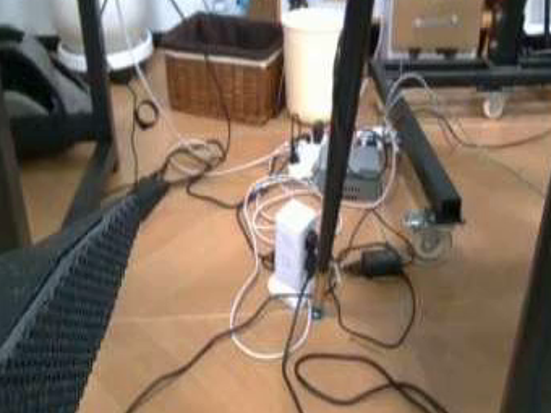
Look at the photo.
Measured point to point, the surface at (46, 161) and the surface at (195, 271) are 72 centimetres apart.
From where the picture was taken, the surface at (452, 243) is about 136 centimetres away.
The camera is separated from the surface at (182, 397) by 101 centimetres.
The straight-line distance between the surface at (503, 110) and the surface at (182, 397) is 154 centimetres.
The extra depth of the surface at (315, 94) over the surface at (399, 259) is 57 centimetres.
